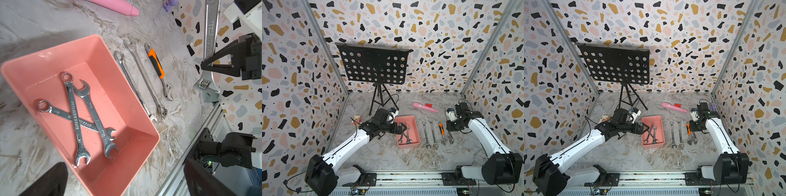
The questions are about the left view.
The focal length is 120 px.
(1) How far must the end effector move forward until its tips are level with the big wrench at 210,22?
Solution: Something like 0.218 metres.
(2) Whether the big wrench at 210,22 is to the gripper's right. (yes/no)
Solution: Yes
